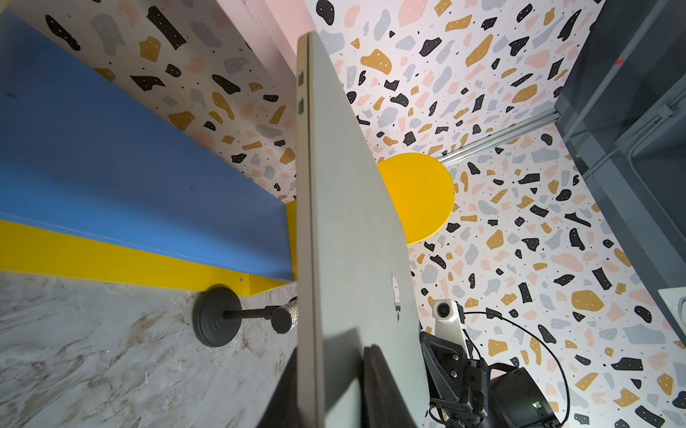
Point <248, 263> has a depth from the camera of 43.9cm.
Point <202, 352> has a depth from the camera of 46.1cm.
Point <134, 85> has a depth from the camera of 40.8cm.
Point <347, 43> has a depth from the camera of 43.0cm.
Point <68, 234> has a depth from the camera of 23.5cm.
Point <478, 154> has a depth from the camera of 79.7cm.
